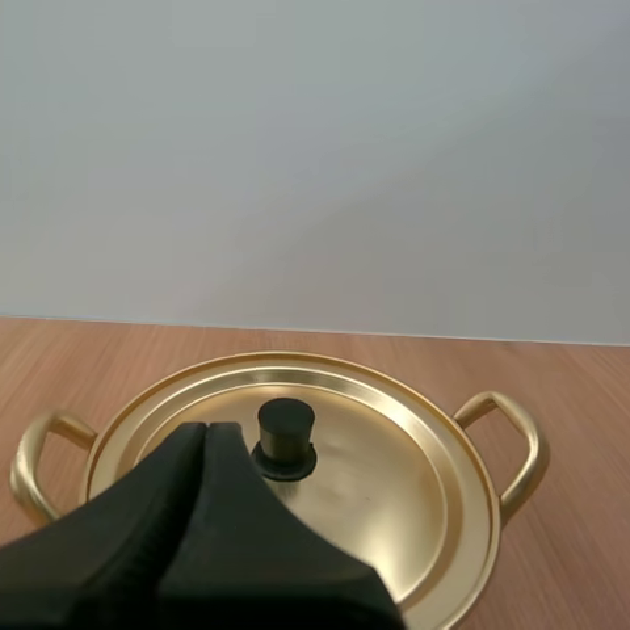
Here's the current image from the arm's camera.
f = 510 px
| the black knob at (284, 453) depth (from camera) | 20.4 centimetres |
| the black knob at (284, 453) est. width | 2.0 centimetres |
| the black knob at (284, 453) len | 3.3 centimetres |
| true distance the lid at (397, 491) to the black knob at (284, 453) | 5.0 centimetres |
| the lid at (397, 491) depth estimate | 20.9 centimetres |
